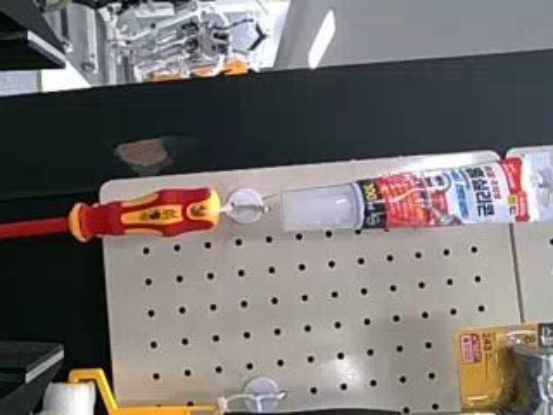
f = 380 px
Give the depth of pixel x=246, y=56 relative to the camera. Approx. 11.2 ft
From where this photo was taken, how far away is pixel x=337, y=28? Approx. 9.1 ft
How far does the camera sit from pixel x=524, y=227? Approx. 1.3 ft
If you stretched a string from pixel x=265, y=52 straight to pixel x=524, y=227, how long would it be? Approx. 11.1 ft
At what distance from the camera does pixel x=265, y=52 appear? Approx. 11.3 ft
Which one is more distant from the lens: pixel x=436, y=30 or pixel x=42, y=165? Pixel x=436, y=30
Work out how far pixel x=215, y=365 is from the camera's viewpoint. Approx. 1.1 ft
